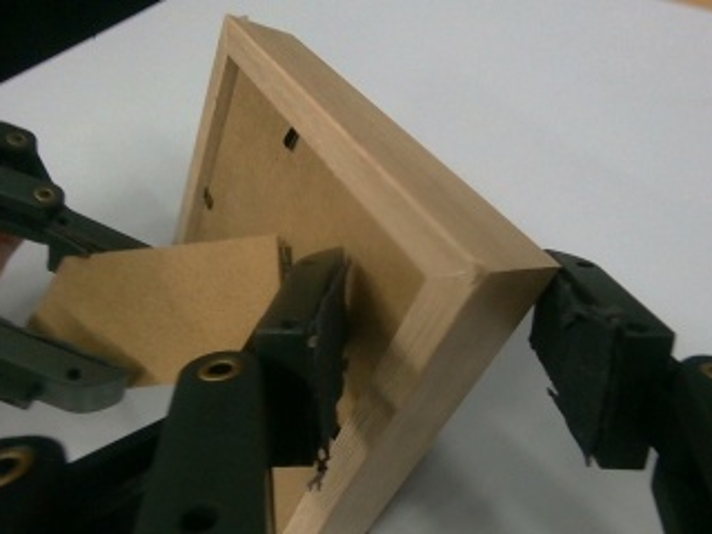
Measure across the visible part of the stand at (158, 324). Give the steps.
Actual size ~ 3.7 cm
Edge pixels: (150, 250), (166, 383)
Apparent size = sqrt((166 - 150)**2 + (383 - 250)**2) = 134 px
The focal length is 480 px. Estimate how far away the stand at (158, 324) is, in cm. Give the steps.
Depth = focal length * actual size / apparent size = 480 * 3.7 / 134 = 13.3 cm
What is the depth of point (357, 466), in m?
0.10
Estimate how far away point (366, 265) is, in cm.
9.6
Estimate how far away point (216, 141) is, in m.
0.16
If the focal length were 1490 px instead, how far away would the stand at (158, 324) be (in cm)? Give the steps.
Depth = focal length * actual size / apparent size = 1490 * 3.7 / 134 = 41.1 cm
